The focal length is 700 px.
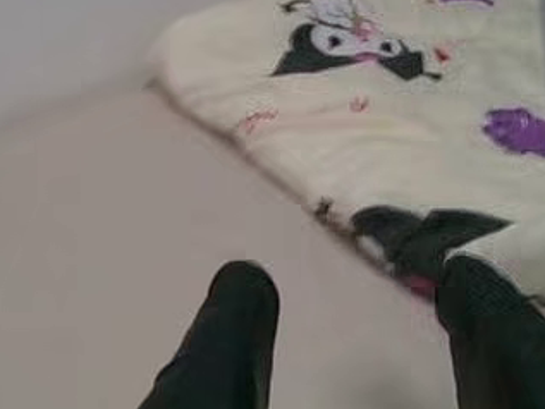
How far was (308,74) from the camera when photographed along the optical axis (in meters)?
0.842

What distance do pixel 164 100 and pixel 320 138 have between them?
266mm

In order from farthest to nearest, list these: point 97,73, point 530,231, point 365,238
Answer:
point 97,73 → point 365,238 → point 530,231

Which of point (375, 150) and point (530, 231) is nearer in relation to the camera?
point (530, 231)

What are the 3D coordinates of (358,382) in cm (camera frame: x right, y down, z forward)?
(6.6, 13.7, 54.2)

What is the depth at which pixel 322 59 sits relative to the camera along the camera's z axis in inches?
34.41

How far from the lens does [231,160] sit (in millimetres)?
798

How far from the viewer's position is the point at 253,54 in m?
0.877

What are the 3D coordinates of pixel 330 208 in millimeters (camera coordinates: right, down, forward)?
(56, 4, 673)

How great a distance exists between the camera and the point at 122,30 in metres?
0.926

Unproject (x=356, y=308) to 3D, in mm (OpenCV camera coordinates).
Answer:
(72, 89, 601)

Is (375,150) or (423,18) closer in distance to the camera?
(375,150)

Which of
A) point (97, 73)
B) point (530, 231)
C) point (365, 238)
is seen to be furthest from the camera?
point (97, 73)

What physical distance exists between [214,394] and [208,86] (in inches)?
31.51

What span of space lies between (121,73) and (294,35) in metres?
0.242

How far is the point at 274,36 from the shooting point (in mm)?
897

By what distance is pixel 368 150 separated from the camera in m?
0.708

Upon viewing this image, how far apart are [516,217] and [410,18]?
0.437 m

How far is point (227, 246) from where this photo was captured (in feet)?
2.229

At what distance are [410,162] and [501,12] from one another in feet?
1.305

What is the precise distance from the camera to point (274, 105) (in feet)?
2.629

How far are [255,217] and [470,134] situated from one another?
0.241 meters

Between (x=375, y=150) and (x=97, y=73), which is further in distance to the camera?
(x=97, y=73)
